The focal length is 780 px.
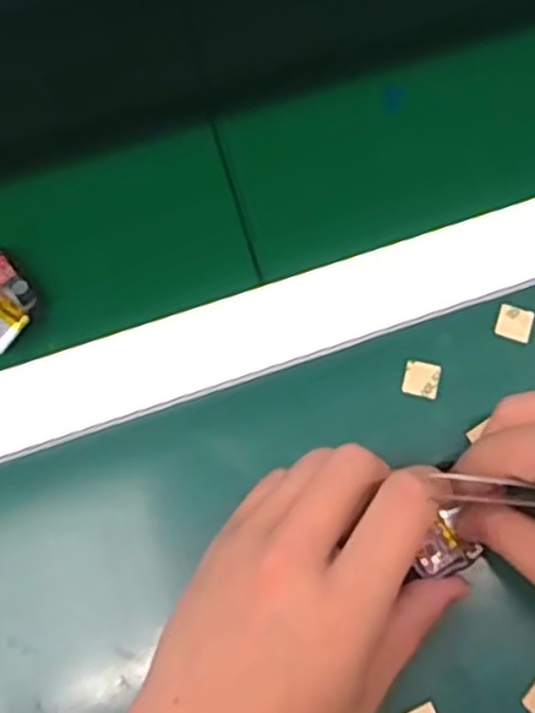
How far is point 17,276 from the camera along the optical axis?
1.302 feet

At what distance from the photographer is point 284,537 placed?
0.279 metres

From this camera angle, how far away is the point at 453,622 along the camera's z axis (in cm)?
33.4

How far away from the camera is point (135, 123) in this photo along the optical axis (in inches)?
41.54

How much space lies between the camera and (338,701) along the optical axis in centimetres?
27.4

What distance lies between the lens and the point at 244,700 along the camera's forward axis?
274mm

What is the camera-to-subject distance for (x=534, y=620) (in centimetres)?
32.9

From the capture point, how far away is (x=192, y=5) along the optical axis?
1.005 metres

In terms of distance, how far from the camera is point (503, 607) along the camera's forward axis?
33.2 centimetres
